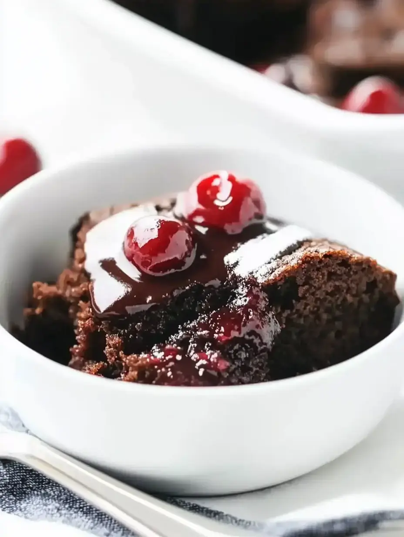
Between the maraschino cherry at column 221, row 202 and the chocolate cake slice at column 208, row 293, the distance is 28 millimeters.
The estimated distance from the spot at pixel column 56, row 433 to the spot at pixel column 336, row 278 is 76 millimeters.
The chocolate cake slice at column 208, row 293 sits 271 millimeters from the camera.
From the lens, the maraschino cherry at column 221, row 202 is about 287 millimeters away.
The spot at pixel column 56, row 433 is at a depth of 259 millimeters.
The image puts the spot at pixel column 9, row 444 at a depth of 267 millimeters.
